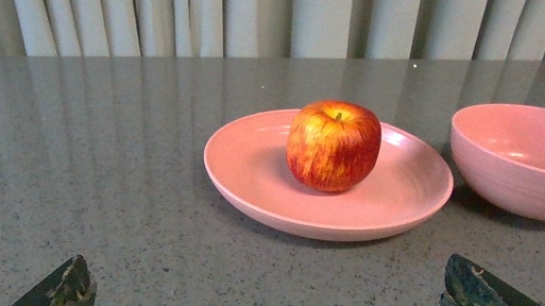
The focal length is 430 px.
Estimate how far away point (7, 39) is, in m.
0.72
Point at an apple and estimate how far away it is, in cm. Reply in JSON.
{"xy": [335, 143], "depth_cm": 30.1}
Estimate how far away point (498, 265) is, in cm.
26.9
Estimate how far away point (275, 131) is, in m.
0.41
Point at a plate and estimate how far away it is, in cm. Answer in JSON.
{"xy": [249, 159], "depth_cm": 37.4}
